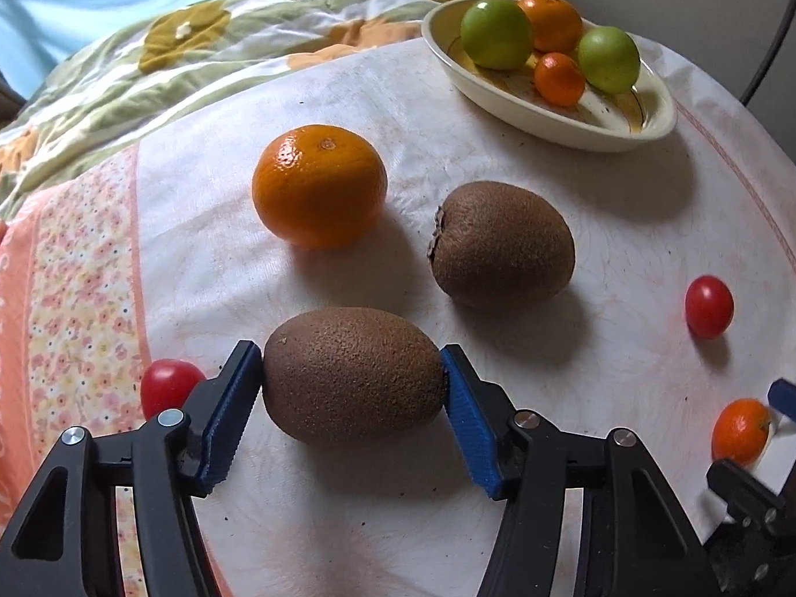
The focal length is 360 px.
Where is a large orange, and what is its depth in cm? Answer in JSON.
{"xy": [318, 178], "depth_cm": 13.0}
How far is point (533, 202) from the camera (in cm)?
12.1
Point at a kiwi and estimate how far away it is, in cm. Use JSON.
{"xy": [344, 373], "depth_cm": 10.0}
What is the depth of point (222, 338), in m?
0.147
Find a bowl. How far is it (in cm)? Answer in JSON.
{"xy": [632, 118], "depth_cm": 18.3}
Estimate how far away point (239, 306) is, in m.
0.154
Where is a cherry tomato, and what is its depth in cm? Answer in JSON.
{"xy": [167, 381], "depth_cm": 11.6}
